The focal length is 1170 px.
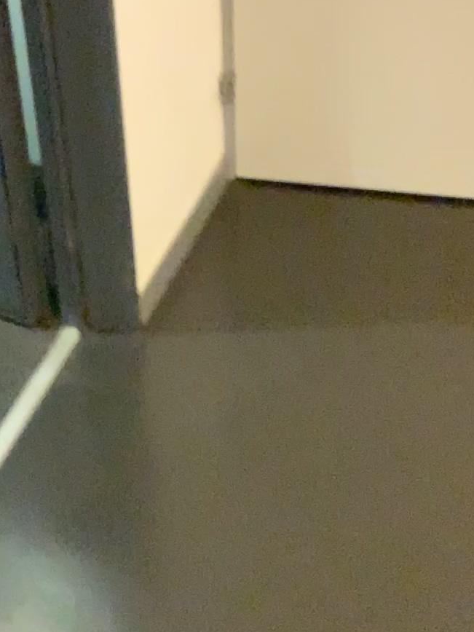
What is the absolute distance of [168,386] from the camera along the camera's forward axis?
2.24 meters

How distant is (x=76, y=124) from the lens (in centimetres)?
212

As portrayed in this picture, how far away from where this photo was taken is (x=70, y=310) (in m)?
2.38

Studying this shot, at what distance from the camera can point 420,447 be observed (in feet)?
6.84

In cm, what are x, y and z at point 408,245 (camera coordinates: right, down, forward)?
(39, -16, 265)

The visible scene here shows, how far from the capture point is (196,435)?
212cm

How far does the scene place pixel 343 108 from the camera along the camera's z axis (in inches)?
107

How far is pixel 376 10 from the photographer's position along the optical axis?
2.57 metres

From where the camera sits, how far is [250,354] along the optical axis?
2.32 metres

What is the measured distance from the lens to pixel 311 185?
2.85 metres

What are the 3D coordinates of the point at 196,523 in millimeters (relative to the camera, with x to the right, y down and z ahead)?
(-68, 342, 1937)
